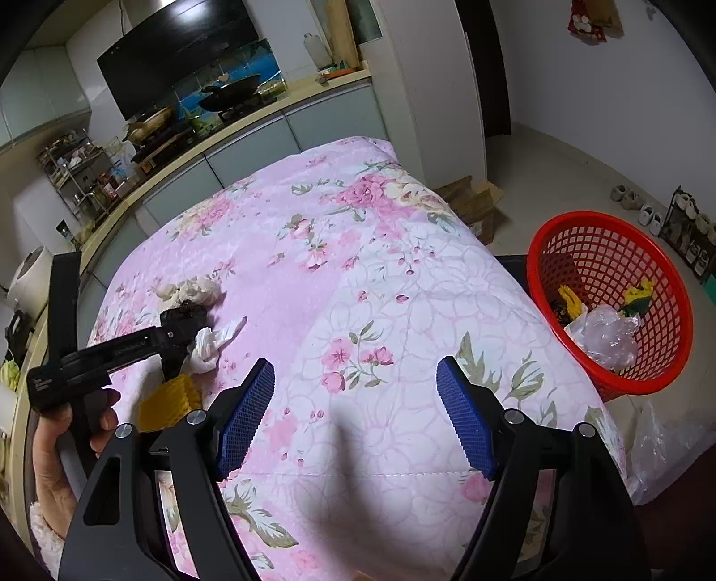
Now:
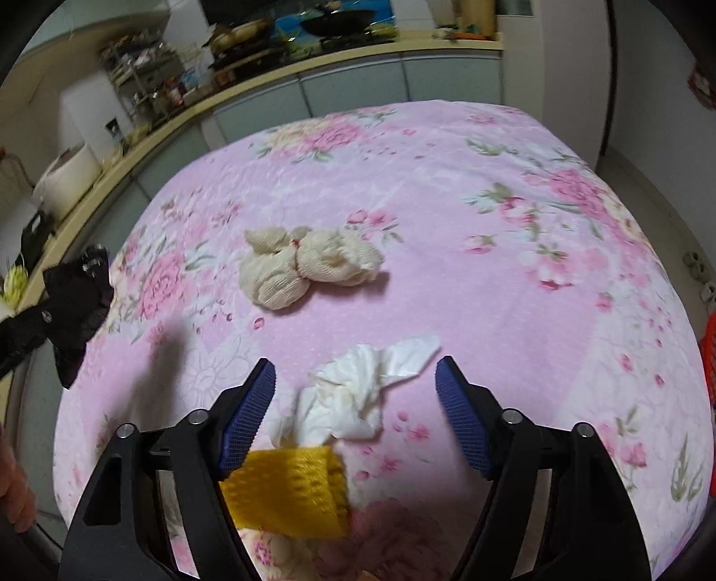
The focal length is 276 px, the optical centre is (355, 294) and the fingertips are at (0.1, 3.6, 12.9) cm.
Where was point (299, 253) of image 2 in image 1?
[179, 294]
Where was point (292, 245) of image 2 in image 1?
[177, 291]
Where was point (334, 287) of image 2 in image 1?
[203, 309]
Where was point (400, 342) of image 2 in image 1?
[225, 325]
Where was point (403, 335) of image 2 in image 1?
[227, 322]
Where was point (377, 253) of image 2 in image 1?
[214, 283]
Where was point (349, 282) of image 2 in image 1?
[206, 303]
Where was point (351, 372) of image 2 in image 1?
[198, 342]
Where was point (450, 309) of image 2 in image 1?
[252, 301]
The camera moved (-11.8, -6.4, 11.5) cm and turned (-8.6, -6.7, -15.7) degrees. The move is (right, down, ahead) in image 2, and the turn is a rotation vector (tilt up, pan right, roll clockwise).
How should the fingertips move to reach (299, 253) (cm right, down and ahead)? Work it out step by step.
In image 1: (179, 294)
Lens distortion: too large to triangulate
Estimated depth ≈ 15.9 cm
Right of the camera = (x − centre x) × depth / focal length = (299 − 355) × 15.9 / 276 = -3.2 cm
Down from the camera = (y − centre y) × depth / focal length = (253 − 294) × 15.9 / 276 = -2.4 cm
Offset = (right, down, depth) − fingertips = (-3.2, -2.4, 15.9) − (0.1, 3.6, 12.9) = (-3.3, -6.0, 3.0) cm
If I closed now, would that point be between the fingertips? no
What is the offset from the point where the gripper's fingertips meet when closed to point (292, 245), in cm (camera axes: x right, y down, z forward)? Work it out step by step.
In image 1: (177, 291)
Lens distortion: too large to triangulate
Estimated depth ≈ 16.5 cm
Right of the camera ≈ -3.9 cm
Down from the camera ≈ -3.0 cm
Offset = (right, down, depth) − fingertips = (-3.9, -3.0, 16.5) − (0.1, 3.6, 12.9) = (-4.0, -6.6, 3.6) cm
If I closed now, would that point be between the fingertips? no
